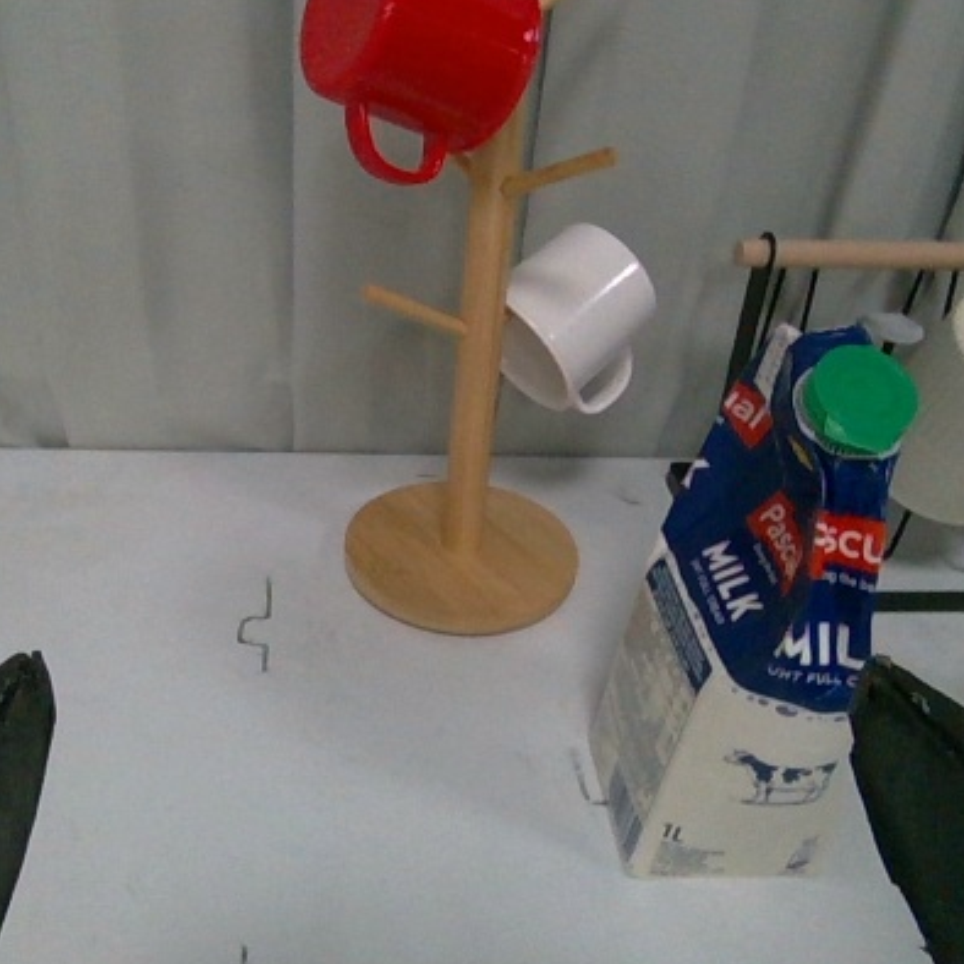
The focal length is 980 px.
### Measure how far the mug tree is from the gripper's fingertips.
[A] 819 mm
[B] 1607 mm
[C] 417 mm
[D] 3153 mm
[C] 417 mm

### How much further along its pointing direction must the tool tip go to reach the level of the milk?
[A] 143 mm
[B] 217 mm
[A] 143 mm

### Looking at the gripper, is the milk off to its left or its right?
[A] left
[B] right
[B] right

